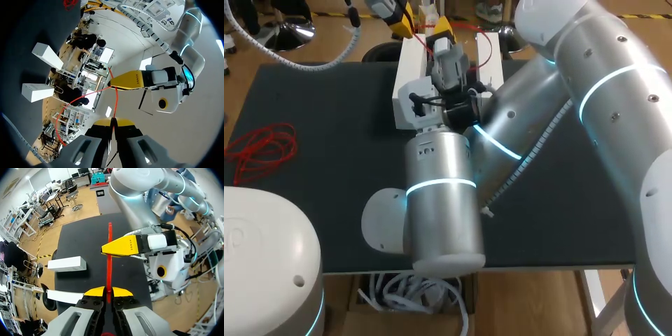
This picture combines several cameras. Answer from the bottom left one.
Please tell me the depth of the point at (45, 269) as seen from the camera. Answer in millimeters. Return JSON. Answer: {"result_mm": 1377}
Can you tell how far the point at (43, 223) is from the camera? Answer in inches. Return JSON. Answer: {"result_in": 73.6}
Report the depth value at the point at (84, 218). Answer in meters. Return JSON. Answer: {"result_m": 1.949}
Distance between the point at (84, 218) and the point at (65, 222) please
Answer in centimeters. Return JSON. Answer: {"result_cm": 60.5}
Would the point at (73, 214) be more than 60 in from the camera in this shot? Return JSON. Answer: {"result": true}
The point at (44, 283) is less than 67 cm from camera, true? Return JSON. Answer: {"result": false}
